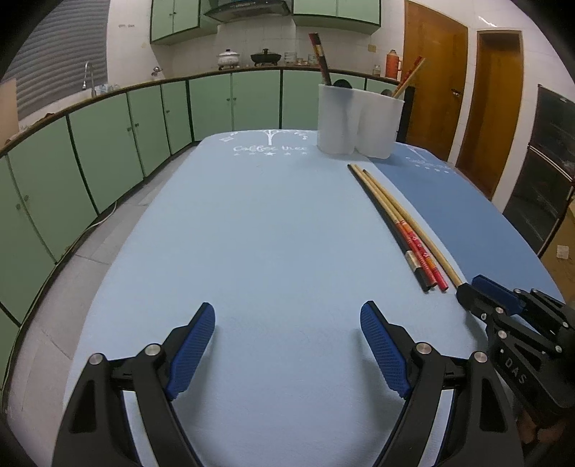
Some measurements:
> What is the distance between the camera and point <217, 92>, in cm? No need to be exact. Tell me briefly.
It's about 165 centimetres away.
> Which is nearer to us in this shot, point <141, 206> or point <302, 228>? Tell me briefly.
Looks like point <302, 228>.
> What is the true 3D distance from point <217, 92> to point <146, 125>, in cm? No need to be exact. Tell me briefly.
About 79 centimetres apart.
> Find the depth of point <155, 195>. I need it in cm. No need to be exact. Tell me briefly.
About 126 centimetres from the camera.
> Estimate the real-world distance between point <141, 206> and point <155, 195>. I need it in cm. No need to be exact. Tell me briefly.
Around 13 centimetres.
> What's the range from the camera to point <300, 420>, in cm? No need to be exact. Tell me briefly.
That's 9 centimetres.
